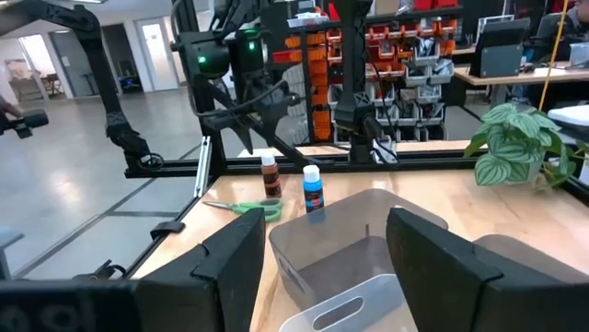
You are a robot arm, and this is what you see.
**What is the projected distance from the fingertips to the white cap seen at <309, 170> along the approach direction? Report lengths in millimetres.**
388 millimetres

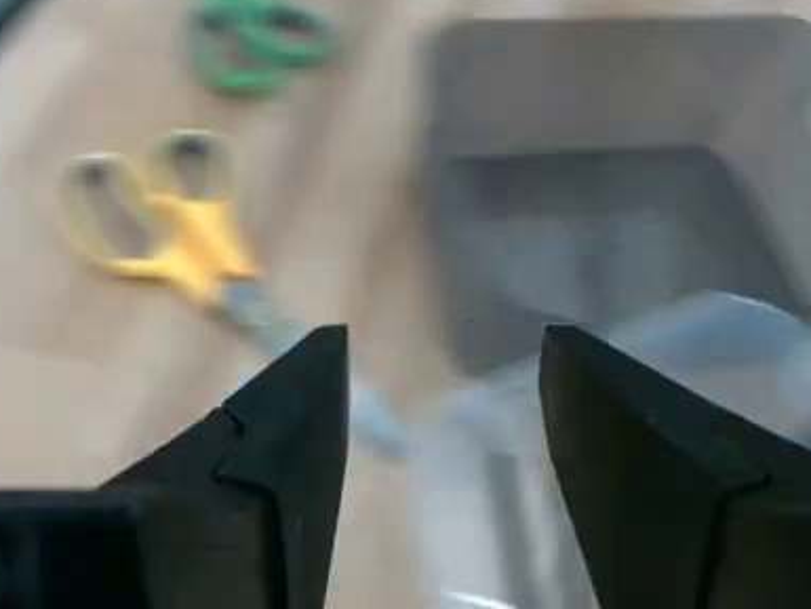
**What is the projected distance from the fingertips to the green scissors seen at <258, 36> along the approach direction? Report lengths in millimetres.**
284 millimetres

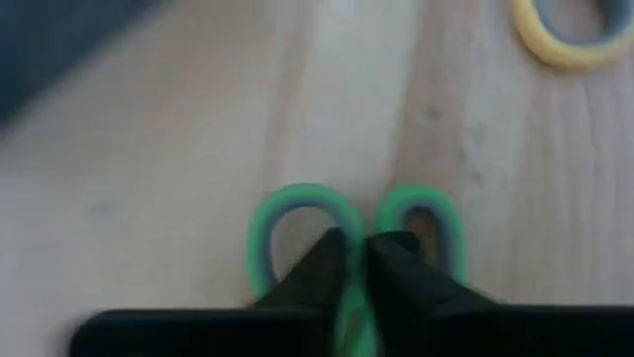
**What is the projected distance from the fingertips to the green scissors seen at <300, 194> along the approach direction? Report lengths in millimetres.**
12 millimetres

